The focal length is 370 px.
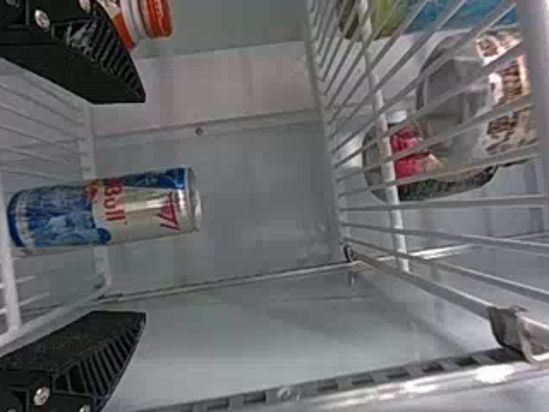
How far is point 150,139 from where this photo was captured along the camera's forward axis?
0.44m

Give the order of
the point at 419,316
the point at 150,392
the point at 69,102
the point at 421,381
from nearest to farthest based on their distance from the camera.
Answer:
the point at 421,381 < the point at 150,392 < the point at 419,316 < the point at 69,102

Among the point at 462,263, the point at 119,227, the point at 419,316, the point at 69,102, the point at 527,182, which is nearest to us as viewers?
the point at 419,316

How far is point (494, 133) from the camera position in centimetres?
16.3

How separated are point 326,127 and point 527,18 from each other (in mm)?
325

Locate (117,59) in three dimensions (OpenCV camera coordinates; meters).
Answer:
(-0.065, -0.061, 0.155)

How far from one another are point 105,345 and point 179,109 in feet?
1.13

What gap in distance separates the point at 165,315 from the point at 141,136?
0.718 feet

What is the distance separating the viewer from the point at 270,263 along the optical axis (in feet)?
1.43

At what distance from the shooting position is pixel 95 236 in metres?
0.27

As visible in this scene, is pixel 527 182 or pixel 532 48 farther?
pixel 527 182

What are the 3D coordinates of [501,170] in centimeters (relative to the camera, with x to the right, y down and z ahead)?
(29.5, -4.6, 47.5)

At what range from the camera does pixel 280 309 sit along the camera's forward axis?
0.917 ft

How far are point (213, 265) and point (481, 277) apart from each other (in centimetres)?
31.8

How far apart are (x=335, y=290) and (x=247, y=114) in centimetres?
23.5

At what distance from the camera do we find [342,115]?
17.16 inches

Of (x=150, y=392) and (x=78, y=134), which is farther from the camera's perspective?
(x=78, y=134)

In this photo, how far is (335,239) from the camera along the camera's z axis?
43.8 cm

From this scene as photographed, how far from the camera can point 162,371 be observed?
0.617 feet

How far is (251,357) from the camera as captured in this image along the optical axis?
0.623ft

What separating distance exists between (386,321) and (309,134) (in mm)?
275

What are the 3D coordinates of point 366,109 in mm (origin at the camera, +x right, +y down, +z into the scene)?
(112, -119, 453)

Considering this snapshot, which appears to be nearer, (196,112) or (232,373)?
(232,373)
